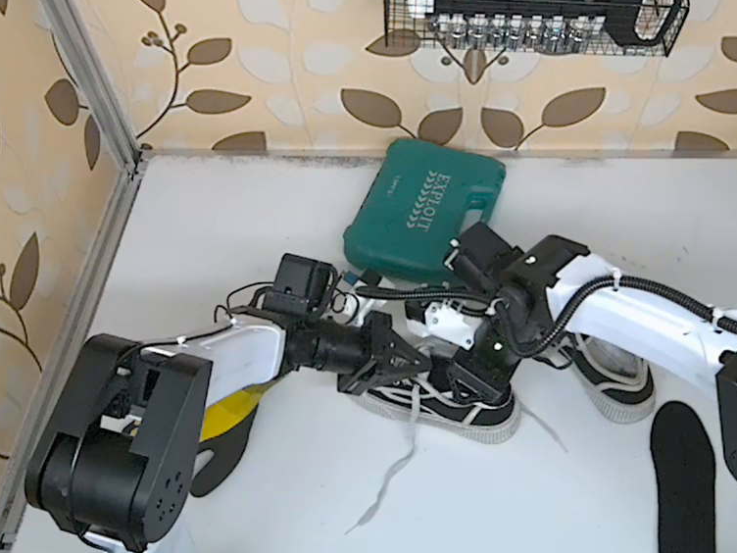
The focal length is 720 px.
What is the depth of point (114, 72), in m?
1.144
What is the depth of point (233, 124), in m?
1.216
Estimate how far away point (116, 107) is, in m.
1.188
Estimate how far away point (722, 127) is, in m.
1.220
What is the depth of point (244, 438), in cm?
91.0
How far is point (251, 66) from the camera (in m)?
1.127
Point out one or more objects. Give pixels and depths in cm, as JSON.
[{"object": "yellow black work glove", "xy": [225, 428], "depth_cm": 89.8}]
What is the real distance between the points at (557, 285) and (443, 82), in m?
0.582
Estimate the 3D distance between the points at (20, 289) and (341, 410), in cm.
45.9
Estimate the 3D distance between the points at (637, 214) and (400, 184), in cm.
38.5
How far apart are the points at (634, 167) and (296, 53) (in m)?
0.590
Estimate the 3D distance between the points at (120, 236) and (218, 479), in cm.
44.8
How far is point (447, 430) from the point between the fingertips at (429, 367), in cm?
8.4
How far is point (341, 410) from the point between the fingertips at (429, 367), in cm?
13.5
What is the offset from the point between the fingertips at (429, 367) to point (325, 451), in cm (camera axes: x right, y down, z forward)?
-13.1, 11.1, 2.4
